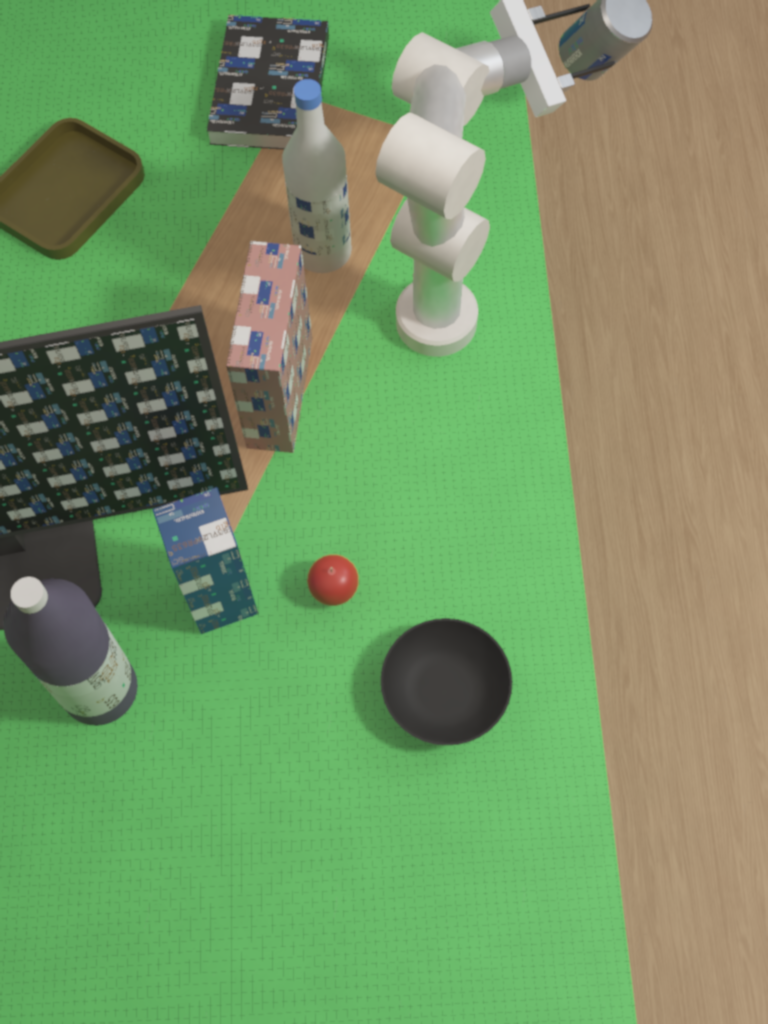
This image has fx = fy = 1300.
The tray at pixel [67, 187] has a depth from the camera of 1.77 m.
Looking through the camera, the spot at pixel [457, 923] is about 1.37 m away.
The distance between the camera and the bottle at pixel [70, 650] comes out to 1.26 m.
Between the spot at pixel [462, 157] and the can at pixel [604, 35], the one more in the foreground is the spot at pixel [462, 157].
In terms of distance to the camera, between the spot at pixel [78, 486] and the spot at pixel [660, 518] the larger belongs to the spot at pixel [660, 518].
The straight-line distance between the tray at pixel [67, 187] and the bottle at pixel [70, 650] is 0.79 m.
Straight-line distance, the can at pixel [604, 35] to the spot at pixel [457, 923]: 1.06 m.
The distance between the lens and the spot at pixel [709, 98] is 2.85 m.
